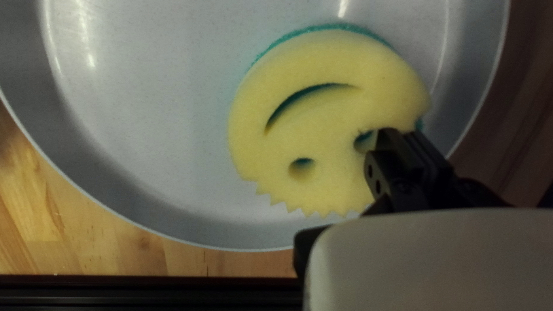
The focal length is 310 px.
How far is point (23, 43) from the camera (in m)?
0.154
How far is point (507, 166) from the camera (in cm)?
22.1
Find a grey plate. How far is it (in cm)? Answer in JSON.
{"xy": [144, 104], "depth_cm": 18.1}
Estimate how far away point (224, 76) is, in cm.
17.4
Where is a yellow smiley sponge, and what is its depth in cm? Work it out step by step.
Pixel: (323, 115)
Opposite edges: (270, 201), (369, 37)
Size in the image = √((369 − 270)² + (201 − 37)²) = 192 px
Actual size ≈ 9.6 cm
Depth = focal length × actual size ÷ size in the image = 310 × 9.6 ÷ 192 = 15.5 cm
